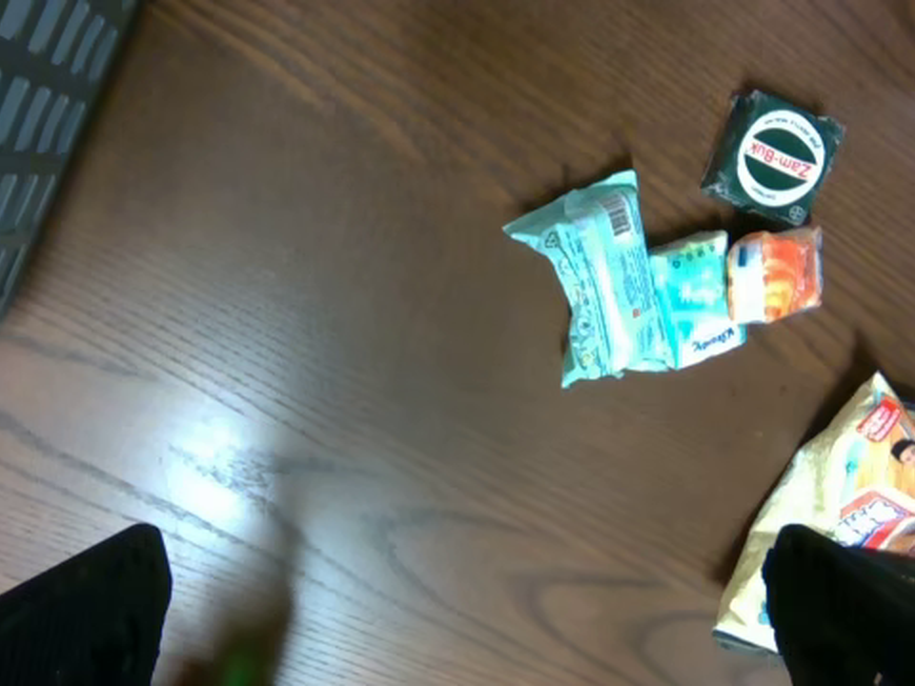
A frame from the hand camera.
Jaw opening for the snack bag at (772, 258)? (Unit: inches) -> 2.2 inches
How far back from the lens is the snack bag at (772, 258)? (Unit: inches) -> 14.0 inches
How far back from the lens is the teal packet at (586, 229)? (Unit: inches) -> 13.6 inches
